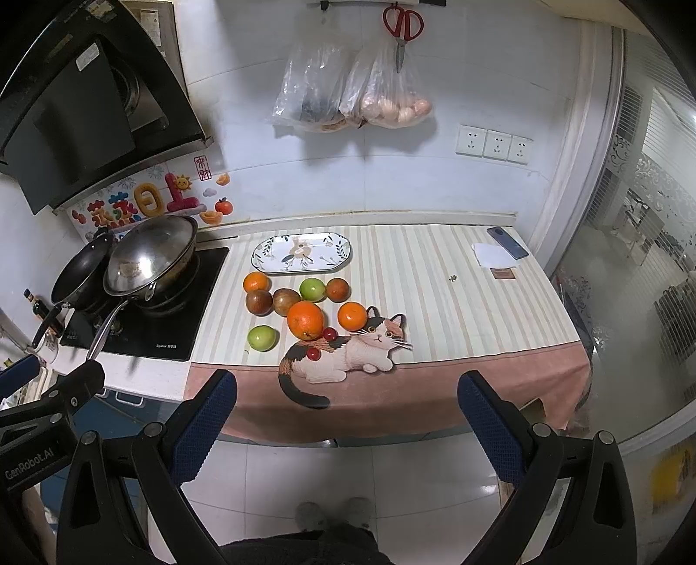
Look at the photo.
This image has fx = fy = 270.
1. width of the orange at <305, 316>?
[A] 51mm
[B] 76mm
B
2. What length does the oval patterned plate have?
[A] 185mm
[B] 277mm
B
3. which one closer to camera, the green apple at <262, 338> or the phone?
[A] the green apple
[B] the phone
A
